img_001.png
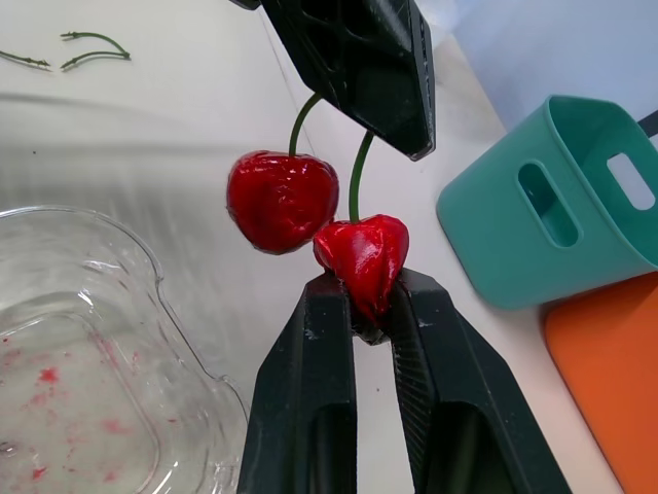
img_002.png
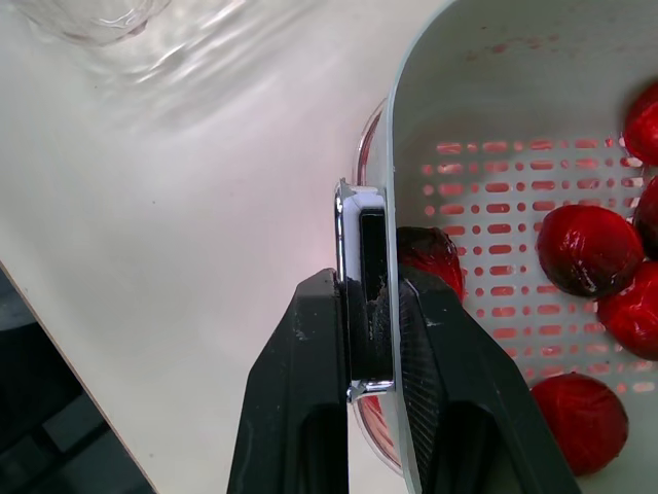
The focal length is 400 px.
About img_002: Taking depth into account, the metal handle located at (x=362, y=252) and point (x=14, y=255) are 8 inches apart.
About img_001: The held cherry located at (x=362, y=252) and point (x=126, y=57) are 12 inches apart.
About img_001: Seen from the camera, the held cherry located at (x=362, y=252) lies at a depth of 3 inches.
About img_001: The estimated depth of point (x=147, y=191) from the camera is 10 inches.
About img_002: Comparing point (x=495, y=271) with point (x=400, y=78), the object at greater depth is point (x=495, y=271).
